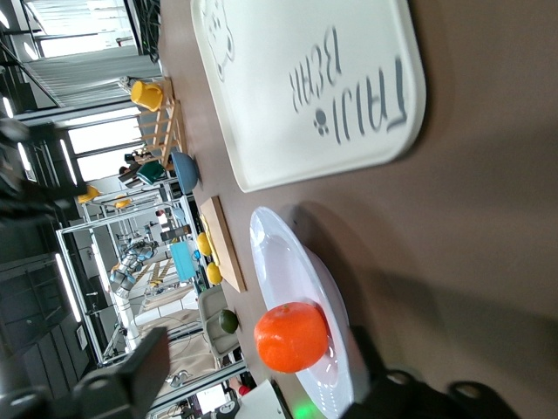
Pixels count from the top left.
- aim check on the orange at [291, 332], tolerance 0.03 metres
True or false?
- false
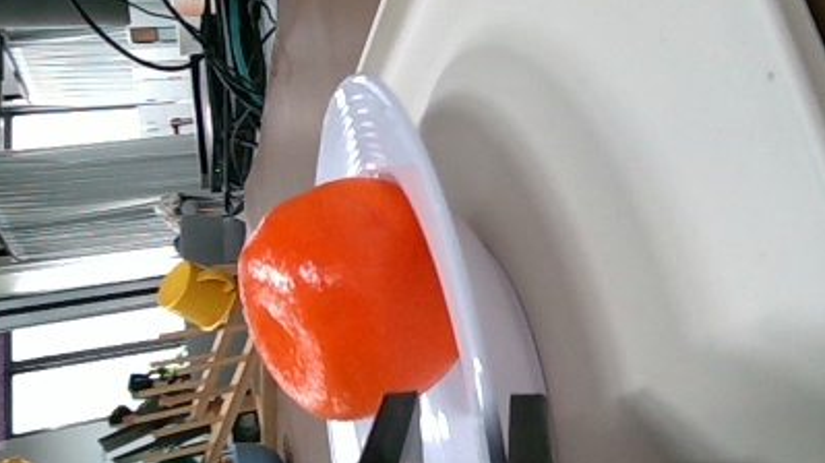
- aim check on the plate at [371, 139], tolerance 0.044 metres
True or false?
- false
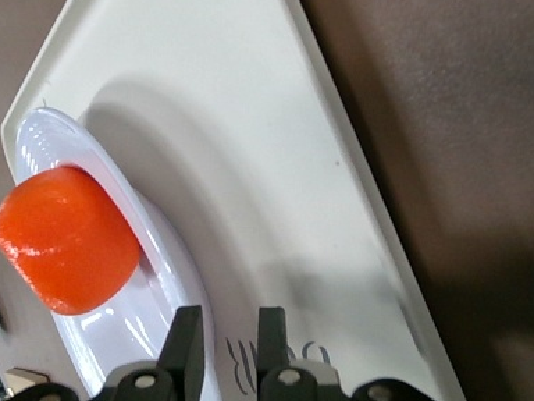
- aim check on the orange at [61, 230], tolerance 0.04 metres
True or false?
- false
